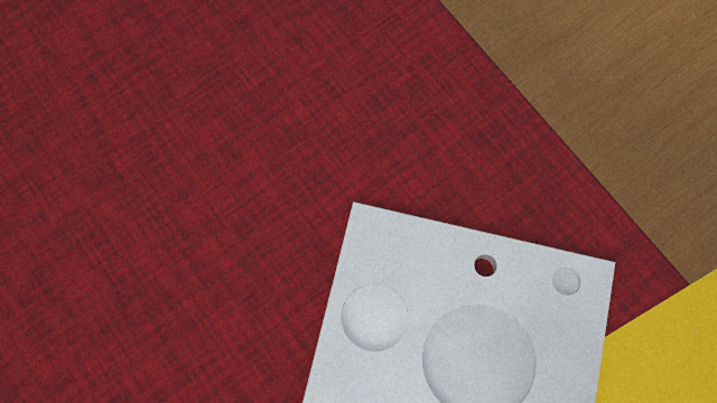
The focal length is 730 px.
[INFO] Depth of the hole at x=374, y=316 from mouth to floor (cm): 0.4
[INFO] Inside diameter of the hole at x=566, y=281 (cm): 1.2
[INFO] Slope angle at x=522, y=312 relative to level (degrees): 1
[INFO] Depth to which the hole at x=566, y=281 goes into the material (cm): 0.3
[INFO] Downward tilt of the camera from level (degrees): 74
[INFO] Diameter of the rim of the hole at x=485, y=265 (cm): 0.9
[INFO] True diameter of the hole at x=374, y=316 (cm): 2.7
